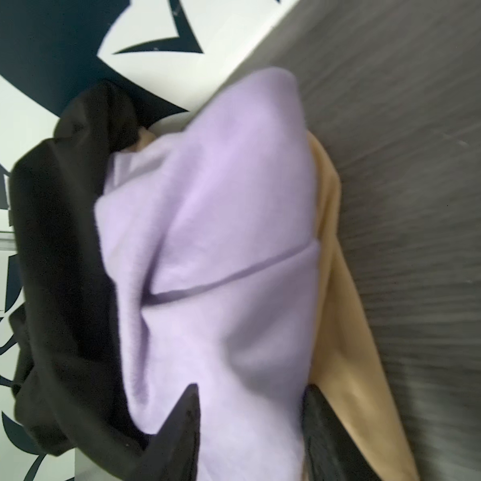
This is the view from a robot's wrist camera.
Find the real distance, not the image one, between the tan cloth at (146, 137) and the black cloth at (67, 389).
About 0.20 m apart.
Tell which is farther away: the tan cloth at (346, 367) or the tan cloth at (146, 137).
That would be the tan cloth at (146, 137).
